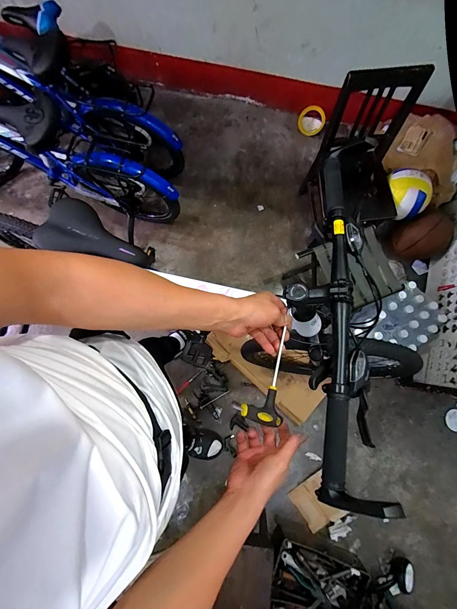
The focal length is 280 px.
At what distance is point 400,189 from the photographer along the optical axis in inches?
46.08

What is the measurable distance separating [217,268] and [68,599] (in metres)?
1.30

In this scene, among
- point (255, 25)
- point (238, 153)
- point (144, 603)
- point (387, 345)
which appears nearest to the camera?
point (144, 603)

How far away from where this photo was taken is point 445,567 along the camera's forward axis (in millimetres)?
1223

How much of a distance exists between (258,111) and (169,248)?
0.94 metres

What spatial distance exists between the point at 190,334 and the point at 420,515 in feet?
4.24

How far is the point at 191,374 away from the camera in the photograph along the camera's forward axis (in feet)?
4.40

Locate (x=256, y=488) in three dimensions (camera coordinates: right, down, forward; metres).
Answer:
(0.042, 0.273, 0.417)

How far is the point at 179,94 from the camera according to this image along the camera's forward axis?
1.60 meters

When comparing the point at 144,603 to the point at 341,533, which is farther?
the point at 341,533

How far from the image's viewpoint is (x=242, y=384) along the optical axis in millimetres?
1324

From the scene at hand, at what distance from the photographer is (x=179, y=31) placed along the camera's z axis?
131.8 centimetres

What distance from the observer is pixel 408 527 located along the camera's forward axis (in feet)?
4.07

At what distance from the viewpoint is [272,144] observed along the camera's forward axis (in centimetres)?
156.2

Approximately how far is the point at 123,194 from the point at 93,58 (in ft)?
2.00

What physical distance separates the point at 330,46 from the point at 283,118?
398mm

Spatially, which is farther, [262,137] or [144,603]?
[262,137]

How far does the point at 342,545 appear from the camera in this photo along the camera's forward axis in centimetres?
119.0

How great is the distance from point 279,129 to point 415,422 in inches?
65.28

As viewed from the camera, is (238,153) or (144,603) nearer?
(144,603)

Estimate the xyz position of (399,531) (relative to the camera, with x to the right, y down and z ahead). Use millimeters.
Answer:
(753, 995, 1235)

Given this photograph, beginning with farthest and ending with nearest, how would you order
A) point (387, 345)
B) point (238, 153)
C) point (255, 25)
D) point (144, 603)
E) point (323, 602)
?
point (238, 153) → point (255, 25) → point (323, 602) → point (387, 345) → point (144, 603)

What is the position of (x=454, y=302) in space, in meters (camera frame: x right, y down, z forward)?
(0.936, -0.009, 1.163)
